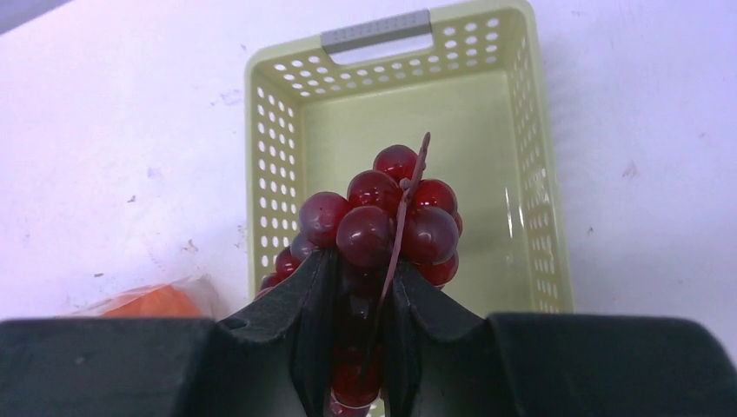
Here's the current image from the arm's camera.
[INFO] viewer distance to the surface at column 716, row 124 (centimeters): 27.5
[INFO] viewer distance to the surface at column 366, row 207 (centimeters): 12.2
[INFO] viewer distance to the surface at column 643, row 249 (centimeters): 27.9
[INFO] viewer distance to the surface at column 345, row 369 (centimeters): 11.6
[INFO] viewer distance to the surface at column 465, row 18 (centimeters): 25.7
